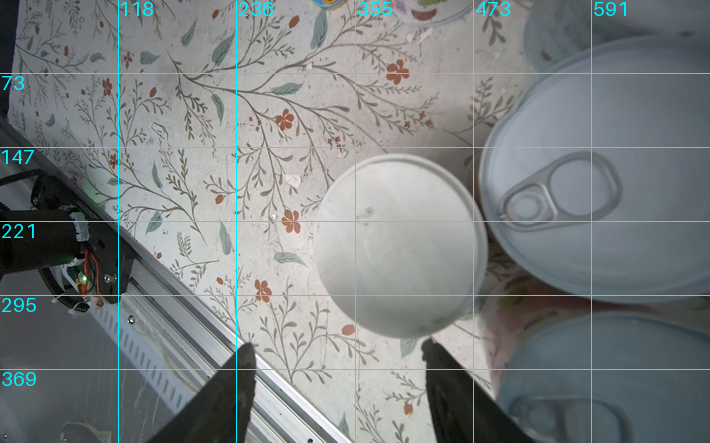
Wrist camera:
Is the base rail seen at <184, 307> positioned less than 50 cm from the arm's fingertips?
yes
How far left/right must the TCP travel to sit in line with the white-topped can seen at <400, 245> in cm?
The TCP must translate sideways to align with the white-topped can seen at <400, 245>, by 2.2 cm right.
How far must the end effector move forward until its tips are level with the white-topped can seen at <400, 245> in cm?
The forward offset of the white-topped can seen at <400, 245> from the gripper's fingertips along the gripper's pointing direction is 1.4 cm.
